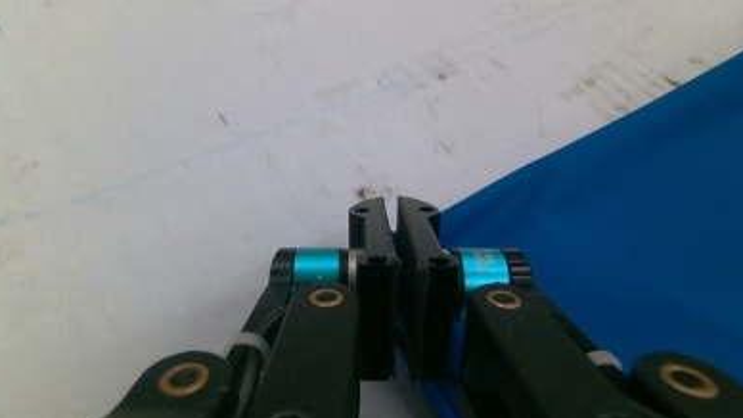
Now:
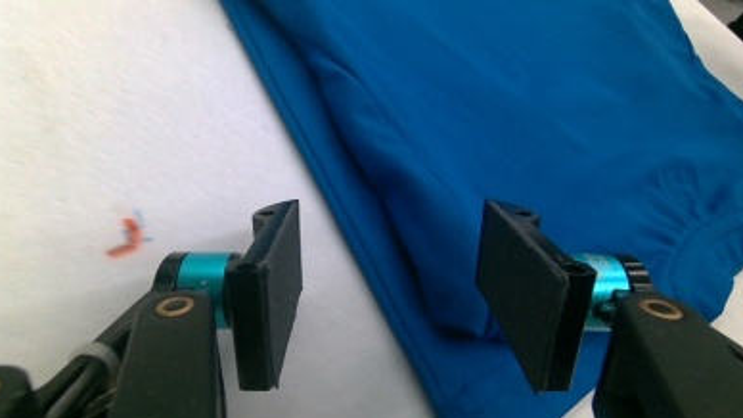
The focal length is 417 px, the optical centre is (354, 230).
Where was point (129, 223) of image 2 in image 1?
moved
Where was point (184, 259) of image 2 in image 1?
on the gripper
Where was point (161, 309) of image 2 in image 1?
on the gripper
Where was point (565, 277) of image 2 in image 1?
on the gripper
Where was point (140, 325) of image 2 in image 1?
on the gripper
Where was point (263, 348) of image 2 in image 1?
on the gripper
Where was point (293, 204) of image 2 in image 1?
on the gripper
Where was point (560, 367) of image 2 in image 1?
on the gripper
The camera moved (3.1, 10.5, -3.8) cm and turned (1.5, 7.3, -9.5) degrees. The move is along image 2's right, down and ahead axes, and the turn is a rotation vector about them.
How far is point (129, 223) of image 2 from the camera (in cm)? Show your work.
In image 1: it moved, so can't triangulate
Depth by eye ~ 10.7 cm
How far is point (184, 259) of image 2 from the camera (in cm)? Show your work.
In image 1: it moves with the camera, so can't triangulate
Depth by eye ~ 8.2 cm
